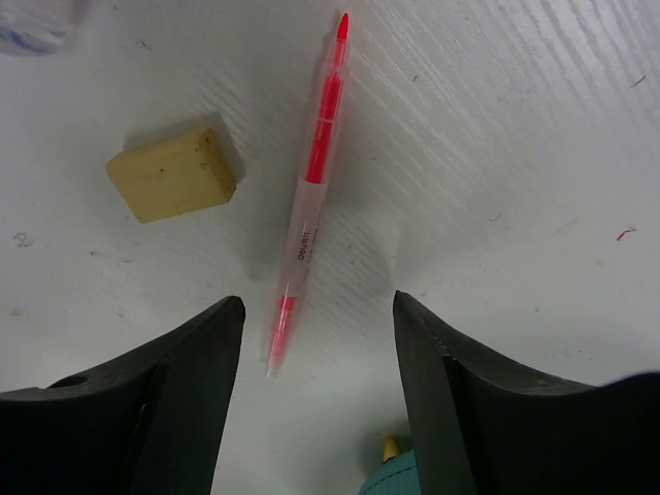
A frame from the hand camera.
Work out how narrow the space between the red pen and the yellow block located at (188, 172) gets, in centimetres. 1.9
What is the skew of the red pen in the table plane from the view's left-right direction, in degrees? 78
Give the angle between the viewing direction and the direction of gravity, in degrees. 36
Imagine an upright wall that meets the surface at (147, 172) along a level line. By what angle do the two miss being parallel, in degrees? 83
